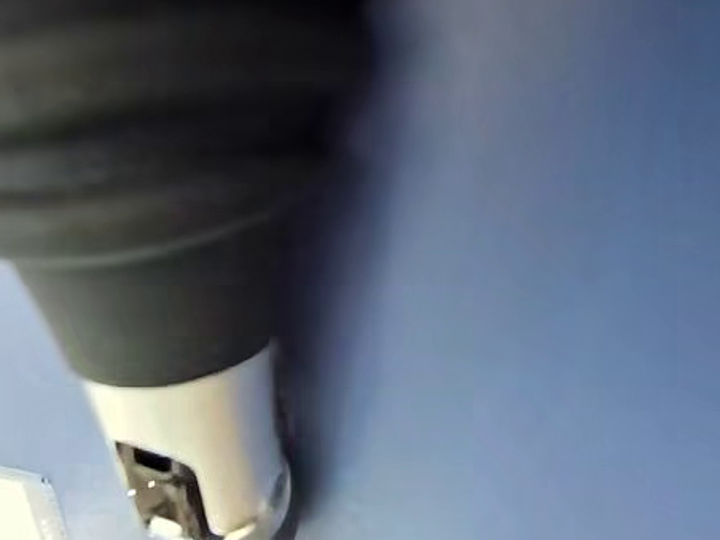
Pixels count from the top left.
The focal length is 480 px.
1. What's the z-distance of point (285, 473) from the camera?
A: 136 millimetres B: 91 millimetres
B
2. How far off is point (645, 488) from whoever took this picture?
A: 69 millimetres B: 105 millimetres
A
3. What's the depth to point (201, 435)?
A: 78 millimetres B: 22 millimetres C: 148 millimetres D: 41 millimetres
A
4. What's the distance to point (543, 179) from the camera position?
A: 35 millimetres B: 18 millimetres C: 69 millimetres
C
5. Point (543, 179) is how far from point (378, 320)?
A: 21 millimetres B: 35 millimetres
B
